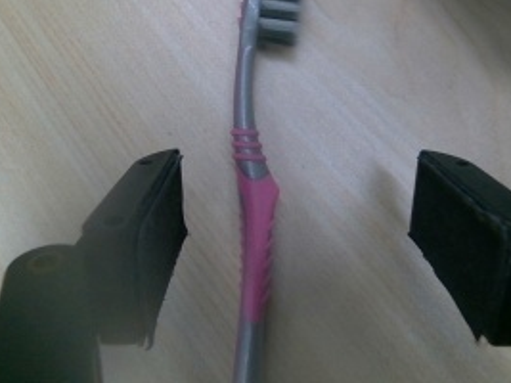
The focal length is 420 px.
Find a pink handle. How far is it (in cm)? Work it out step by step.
Position in the image: (257, 190)
Endpoints: (258, 180), (262, 318)
Apparent size = sqrt((262 - 258)**2 + (318 - 180)**2) = 138 px
True size ~ 3.8 cm
Depth = focal length * true size / apparent size = 420 * 3.8 / 138 = 11.6 cm
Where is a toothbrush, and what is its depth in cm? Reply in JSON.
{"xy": [268, 22], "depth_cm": 12.2}
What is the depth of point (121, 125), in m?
0.13
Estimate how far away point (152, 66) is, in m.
0.13
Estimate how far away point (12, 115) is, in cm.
12.9
